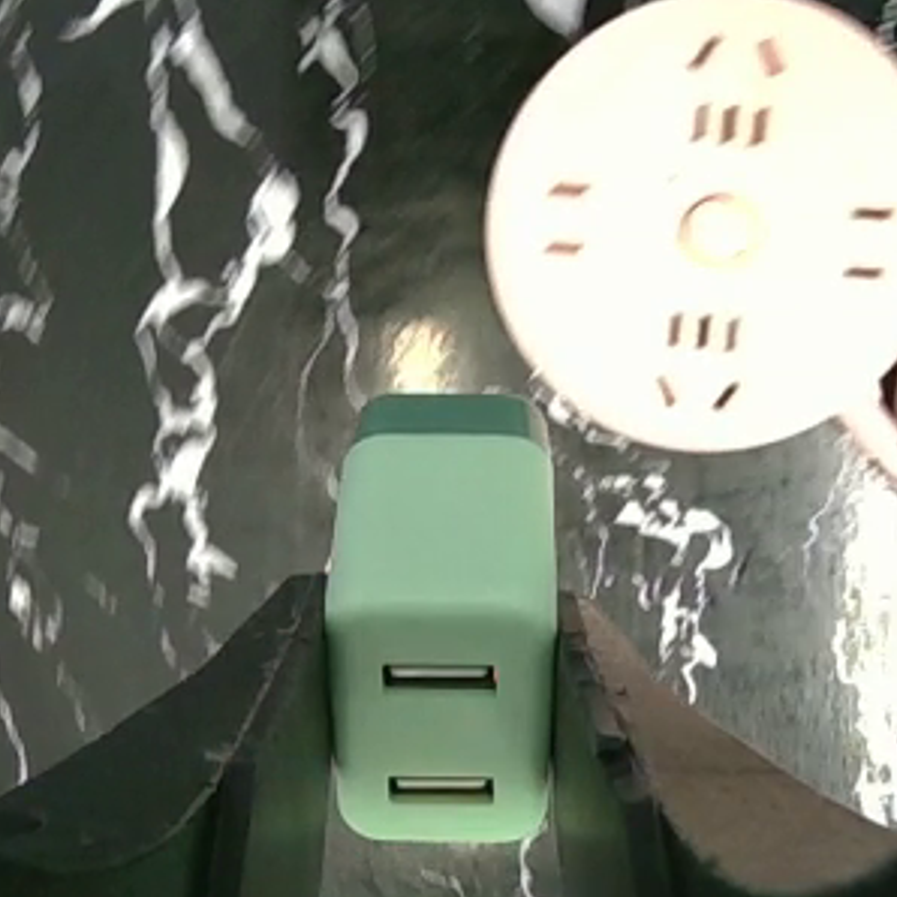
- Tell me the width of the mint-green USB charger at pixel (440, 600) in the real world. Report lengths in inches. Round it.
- around 1 inch
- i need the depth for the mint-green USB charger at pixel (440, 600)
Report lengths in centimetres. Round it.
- around 13 centimetres
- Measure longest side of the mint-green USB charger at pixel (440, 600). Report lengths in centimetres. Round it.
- around 5 centimetres
